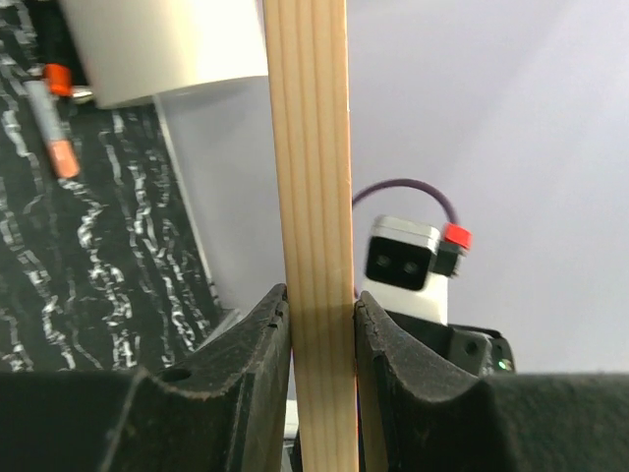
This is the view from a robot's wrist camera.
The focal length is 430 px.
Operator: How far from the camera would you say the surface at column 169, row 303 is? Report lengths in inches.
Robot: Close to 28.6 in.
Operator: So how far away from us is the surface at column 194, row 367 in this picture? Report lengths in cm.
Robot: I'd estimate 7.6 cm.
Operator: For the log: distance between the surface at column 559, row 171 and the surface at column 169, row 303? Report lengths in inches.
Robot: Roughly 26.6 in in a straight line.
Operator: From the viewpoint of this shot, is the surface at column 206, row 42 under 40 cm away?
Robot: no
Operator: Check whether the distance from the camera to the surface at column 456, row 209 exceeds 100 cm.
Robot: no
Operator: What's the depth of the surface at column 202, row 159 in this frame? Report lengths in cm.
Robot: It's roughly 83.1 cm from the lens.
